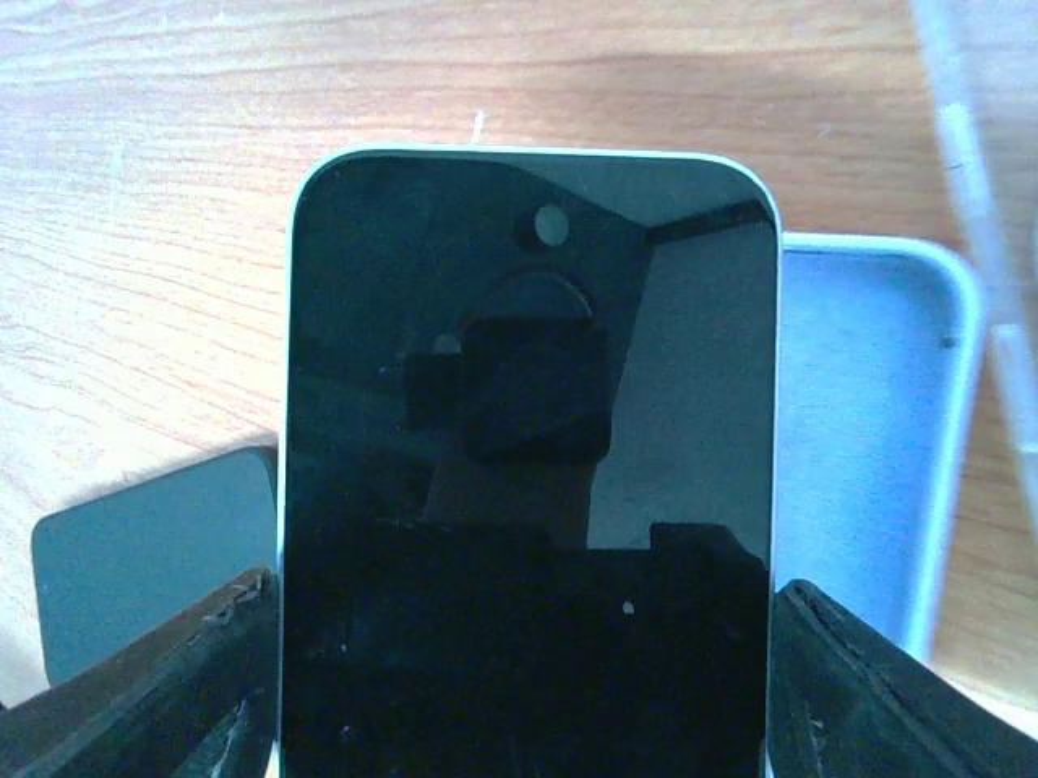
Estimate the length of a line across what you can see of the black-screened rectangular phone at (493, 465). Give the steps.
Actual size: about 6.7 cm
Edges: (282, 460), (772, 473)
Size in the image = sqrt((772 - 282)^2 + (473 - 460)^2) = 490 px
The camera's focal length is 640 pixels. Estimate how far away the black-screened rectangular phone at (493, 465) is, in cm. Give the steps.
Depth = focal length * actual size / size in the image = 640 * 6.7 / 490 = 8.8 cm
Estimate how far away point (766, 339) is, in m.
0.088
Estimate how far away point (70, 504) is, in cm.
26.6
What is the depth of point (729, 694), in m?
0.085
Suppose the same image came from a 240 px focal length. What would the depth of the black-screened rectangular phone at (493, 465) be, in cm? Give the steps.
Depth = focal length * actual size / size in the image = 240 * 6.7 / 490 = 3.3 cm
